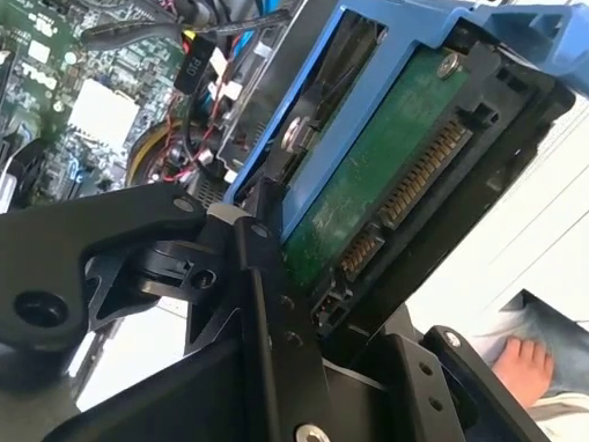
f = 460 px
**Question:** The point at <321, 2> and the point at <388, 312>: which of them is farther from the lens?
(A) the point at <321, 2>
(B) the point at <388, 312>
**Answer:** A

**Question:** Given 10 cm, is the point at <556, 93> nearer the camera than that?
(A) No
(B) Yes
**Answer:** B

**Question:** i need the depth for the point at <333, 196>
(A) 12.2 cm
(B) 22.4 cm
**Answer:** A

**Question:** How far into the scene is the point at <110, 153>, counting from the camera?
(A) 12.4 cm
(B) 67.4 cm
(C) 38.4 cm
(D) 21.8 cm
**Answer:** C

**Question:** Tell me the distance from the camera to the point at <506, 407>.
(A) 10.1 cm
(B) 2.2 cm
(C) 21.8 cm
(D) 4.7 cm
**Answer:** A

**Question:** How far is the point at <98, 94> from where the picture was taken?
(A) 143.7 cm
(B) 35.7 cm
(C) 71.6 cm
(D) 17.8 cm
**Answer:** B

